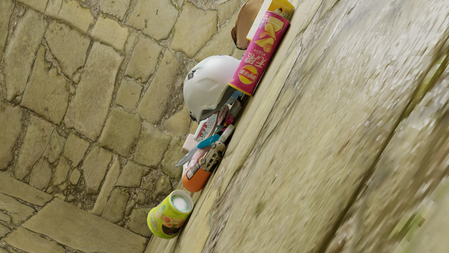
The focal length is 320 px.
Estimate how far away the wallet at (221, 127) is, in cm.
109.4
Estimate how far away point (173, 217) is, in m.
0.897
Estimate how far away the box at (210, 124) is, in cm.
136.0
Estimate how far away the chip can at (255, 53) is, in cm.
83.8
